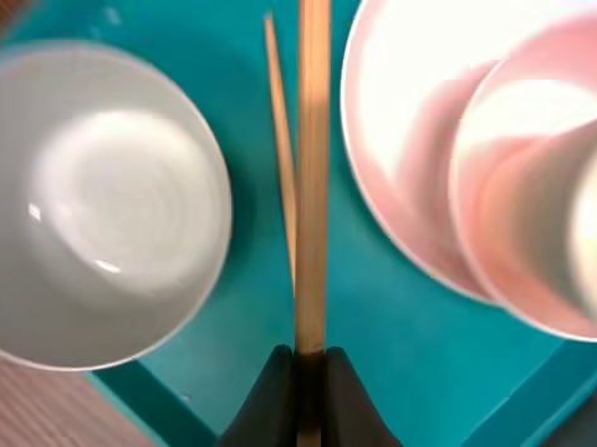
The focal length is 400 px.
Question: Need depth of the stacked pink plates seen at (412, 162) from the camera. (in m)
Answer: 0.19 m

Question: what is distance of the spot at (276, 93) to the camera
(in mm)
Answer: 190 mm

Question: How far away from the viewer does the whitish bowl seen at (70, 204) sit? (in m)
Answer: 0.19 m

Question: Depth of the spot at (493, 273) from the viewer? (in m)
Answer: 0.16 m

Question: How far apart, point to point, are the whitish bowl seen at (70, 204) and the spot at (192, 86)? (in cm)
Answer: 8 cm

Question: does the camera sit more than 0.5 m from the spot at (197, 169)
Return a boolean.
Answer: false

